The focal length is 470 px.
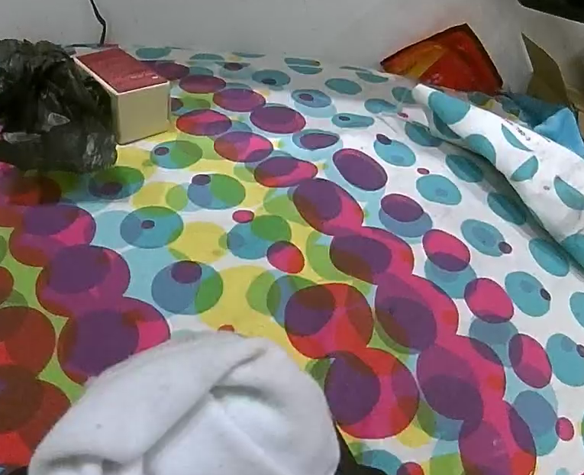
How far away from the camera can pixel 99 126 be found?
0.178m

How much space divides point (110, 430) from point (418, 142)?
22.8 cm

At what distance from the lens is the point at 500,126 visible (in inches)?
8.74

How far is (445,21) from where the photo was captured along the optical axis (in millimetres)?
304

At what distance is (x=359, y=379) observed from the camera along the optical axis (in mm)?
140

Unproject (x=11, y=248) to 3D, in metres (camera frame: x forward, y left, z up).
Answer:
(0.156, 0.106, -0.002)

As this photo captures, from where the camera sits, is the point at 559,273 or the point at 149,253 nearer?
the point at 149,253

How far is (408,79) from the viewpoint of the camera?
32.4cm

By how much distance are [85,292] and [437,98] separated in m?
0.201

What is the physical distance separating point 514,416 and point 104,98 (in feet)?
0.702

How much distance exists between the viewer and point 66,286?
147mm

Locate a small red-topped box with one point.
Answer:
[130,90]

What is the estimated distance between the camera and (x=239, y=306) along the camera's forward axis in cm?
15.3

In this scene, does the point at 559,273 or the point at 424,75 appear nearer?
the point at 559,273

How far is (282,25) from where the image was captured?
309mm

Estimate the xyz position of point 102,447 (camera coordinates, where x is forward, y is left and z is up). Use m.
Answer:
(0.068, 0.031, -0.035)

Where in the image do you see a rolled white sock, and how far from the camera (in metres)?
(195, 453), 0.073 metres

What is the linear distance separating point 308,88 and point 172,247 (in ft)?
0.527

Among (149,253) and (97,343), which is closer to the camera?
(97,343)
